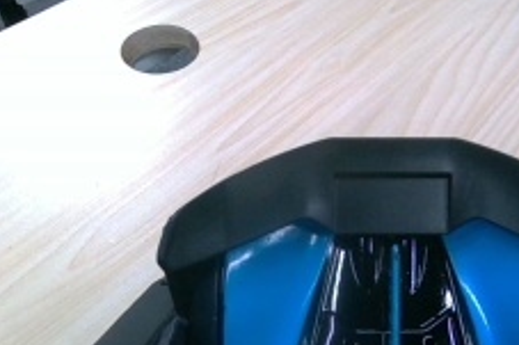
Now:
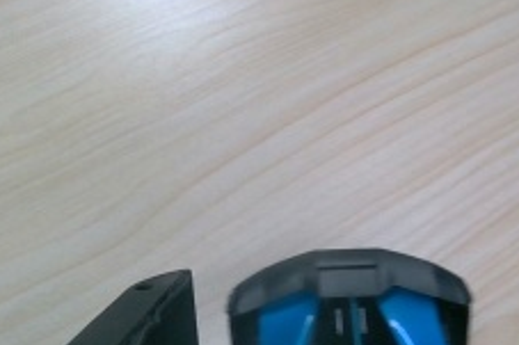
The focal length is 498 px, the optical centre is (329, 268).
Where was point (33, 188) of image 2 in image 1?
out of view
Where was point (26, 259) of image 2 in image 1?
out of view
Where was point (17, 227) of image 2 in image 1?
out of view
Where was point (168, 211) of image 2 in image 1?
out of view
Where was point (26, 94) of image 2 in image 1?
out of view
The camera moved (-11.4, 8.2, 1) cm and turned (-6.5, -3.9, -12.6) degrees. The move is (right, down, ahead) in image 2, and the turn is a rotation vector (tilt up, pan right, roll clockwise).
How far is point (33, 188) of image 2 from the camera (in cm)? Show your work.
Same point in image 1: out of view, so can't triangulate
Estimated depth ≈ 17.5 cm
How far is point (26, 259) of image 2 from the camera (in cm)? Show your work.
Same point in image 1: out of view, so can't triangulate
Estimated depth ≈ 16.6 cm
